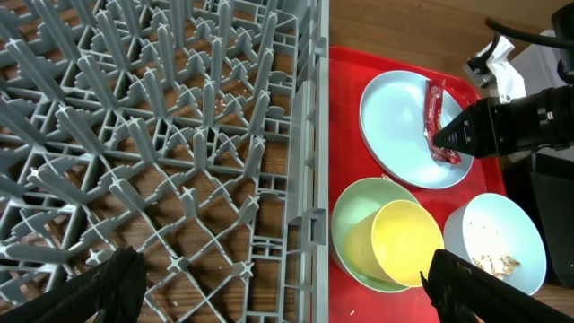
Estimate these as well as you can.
Of the two sideways gaps around the red strawberry-print wrapper near (x=443, y=155), is the gap to the left border the smaller one?
No.
Once the photo is flipped top to bottom, which side of the frame holds the white plate near (x=391, y=117), right or left?
Right.
Is the pixel column number of the yellow cup near (x=393, y=241) higher than that of the image's centre column?
Yes.
